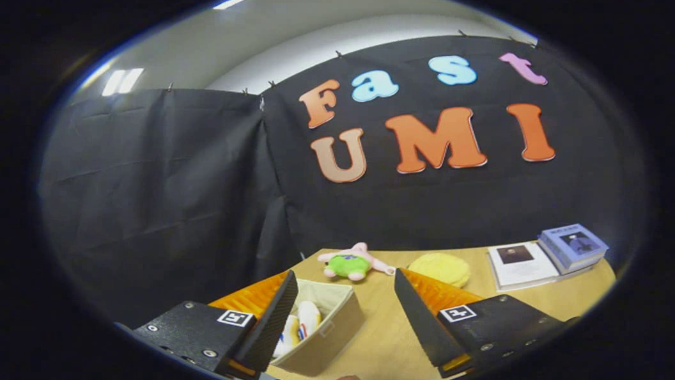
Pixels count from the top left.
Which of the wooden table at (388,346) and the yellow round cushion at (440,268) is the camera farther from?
the yellow round cushion
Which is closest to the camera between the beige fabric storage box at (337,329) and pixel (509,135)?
the beige fabric storage box at (337,329)
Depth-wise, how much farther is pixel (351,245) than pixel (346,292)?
690 millimeters
